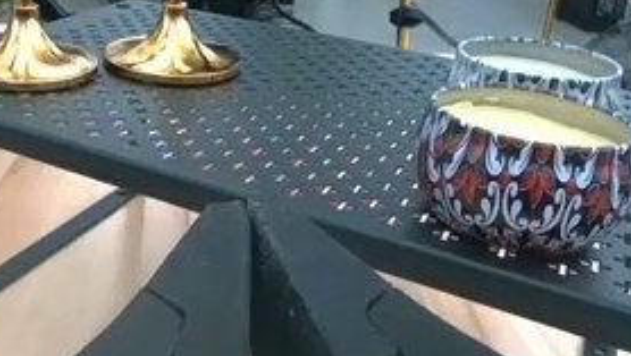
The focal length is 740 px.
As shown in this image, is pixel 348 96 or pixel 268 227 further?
pixel 348 96

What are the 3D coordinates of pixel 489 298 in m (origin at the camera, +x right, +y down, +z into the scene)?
(0.047, 0.033, 0.222)

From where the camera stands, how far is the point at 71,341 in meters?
0.37

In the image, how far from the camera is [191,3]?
2.409 feet

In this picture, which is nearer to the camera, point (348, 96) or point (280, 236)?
point (280, 236)

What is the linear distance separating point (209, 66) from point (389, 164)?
11.2cm

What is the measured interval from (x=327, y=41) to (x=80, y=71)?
0.16 m

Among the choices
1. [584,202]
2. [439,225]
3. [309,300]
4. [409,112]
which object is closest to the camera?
[309,300]

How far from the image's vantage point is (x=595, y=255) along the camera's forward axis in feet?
0.77

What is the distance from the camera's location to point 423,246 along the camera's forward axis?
0.23 meters

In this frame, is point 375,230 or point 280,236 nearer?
point 280,236

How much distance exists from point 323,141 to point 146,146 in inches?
2.74

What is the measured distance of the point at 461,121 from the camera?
22.1 cm

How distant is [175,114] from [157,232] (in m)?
0.20

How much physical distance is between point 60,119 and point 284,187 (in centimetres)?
9.6

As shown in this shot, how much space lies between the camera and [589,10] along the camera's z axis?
4.91m

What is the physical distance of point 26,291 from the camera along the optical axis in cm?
39.8

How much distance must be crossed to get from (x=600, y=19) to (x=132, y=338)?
522.9 centimetres

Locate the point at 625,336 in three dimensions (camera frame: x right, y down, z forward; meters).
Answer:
(0.078, 0.040, 0.213)

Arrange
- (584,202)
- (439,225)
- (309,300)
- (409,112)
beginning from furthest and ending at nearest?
(409,112) → (439,225) → (584,202) → (309,300)

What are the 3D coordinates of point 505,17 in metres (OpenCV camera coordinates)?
(1.173, -1.030, 4.857)

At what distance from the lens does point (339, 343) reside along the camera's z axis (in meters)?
0.07

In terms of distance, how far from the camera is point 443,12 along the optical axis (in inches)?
191.14
